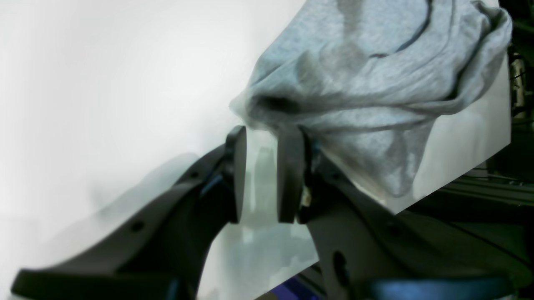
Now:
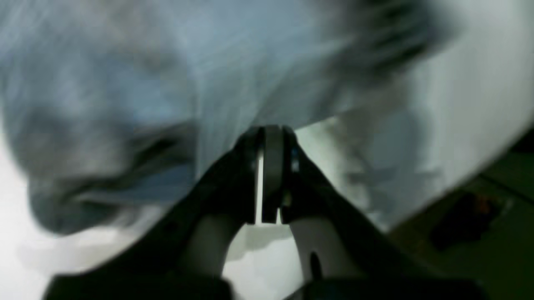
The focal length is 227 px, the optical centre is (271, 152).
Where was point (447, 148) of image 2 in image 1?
[447, 152]
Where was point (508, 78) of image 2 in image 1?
[471, 118]
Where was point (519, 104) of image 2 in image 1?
[476, 138]
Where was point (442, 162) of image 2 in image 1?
[444, 161]
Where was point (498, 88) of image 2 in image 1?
[467, 122]
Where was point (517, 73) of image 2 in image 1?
[475, 117]
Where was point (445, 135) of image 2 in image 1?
[446, 141]
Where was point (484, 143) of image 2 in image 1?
[463, 158]
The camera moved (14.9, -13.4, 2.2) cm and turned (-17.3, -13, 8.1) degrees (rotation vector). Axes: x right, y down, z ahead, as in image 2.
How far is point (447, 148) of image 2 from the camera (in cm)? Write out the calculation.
Same point in image 1: (447, 152)
Lens distortion: small
Corrected for the turn = (447, 152) rotated by (17.3, 13, -8.1) degrees = (561, 33)
Disparity in y = 33 - 148 = -115 px
Pixels from centre = 33 - 152 = -119 px
Depth = (focal length * move down - pixels from centre * move ahead) / disparity = (227 * (-13.4) - (-119) * 2.2) / (-115) = (-3041.8 - (-261.8)) / (-115) = -2780 / (-115) = 24.2 cm
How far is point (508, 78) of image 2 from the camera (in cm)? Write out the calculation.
Same point in image 1: (471, 118)
Lens distortion: too large to triangulate
Depth by eye: about 24.1 cm
